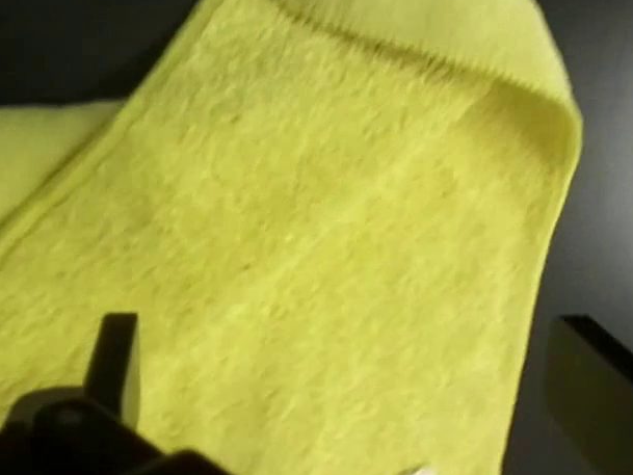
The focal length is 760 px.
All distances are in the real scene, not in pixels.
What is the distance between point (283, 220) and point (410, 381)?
3.44 inches

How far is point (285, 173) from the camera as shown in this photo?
0.805 feet

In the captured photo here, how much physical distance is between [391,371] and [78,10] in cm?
16.6

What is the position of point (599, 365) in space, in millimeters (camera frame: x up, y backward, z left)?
(-23, -150, -51)

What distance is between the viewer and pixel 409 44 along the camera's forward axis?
10.01 inches

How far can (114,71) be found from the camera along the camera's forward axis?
0.714 ft

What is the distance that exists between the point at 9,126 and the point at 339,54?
0.355ft

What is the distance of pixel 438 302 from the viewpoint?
0.296 meters

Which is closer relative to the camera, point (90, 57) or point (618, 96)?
point (90, 57)

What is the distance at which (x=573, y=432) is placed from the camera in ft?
0.523

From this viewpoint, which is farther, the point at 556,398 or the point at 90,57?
the point at 90,57

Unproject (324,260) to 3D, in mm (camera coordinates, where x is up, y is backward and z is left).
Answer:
(-8, -261, -2)

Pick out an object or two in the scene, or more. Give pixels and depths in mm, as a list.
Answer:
- cloth (261, 218): 242 mm

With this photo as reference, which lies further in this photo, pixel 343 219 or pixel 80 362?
pixel 343 219

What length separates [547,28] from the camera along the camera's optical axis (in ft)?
1.015

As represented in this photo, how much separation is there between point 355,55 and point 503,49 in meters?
0.054

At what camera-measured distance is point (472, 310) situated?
307 millimetres

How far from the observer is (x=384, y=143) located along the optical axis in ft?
0.859
